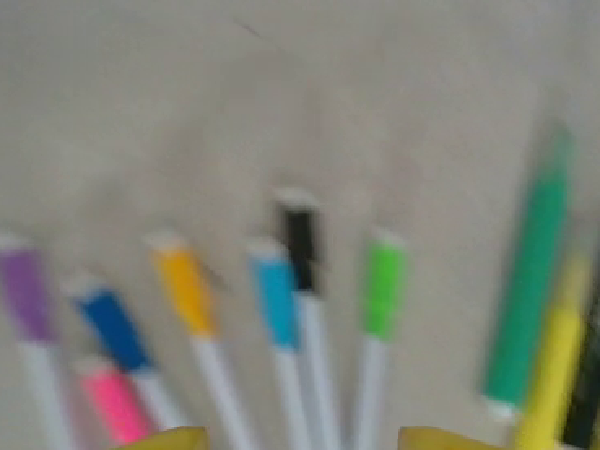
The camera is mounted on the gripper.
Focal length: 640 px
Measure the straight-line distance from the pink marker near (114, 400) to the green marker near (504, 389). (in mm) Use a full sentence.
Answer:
The distance from the pink marker near (114, 400) to the green marker near (504, 389) is 149mm.
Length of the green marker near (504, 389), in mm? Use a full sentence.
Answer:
The true length of the green marker near (504, 389), not its pixel size, is 125mm.
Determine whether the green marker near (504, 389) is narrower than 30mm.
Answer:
Yes
